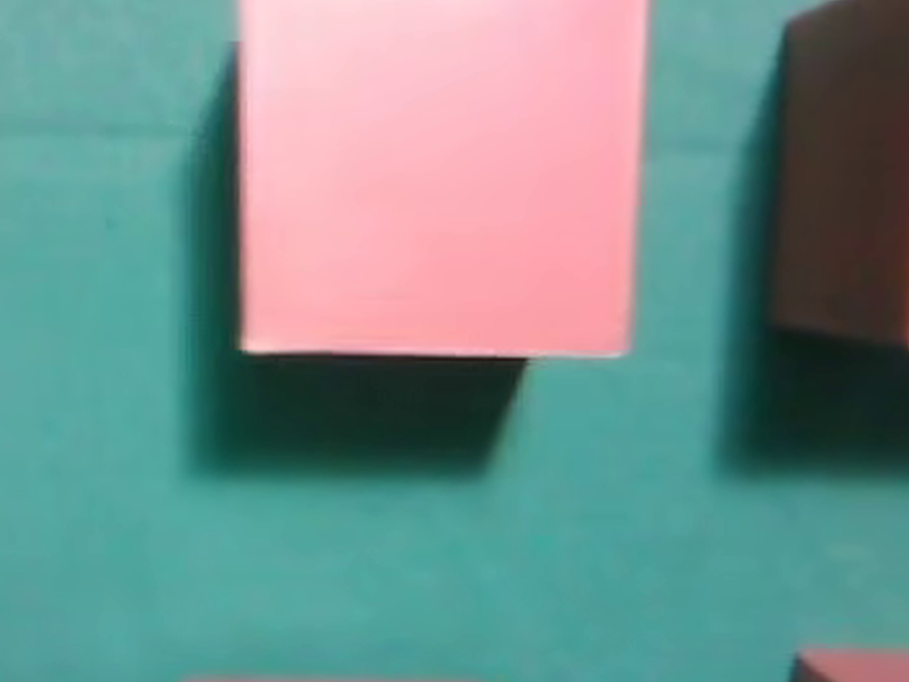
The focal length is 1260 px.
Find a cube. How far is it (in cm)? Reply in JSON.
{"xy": [444, 83], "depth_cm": 9.9}
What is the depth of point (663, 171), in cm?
13.1
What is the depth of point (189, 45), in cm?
12.6
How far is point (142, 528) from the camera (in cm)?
13.7
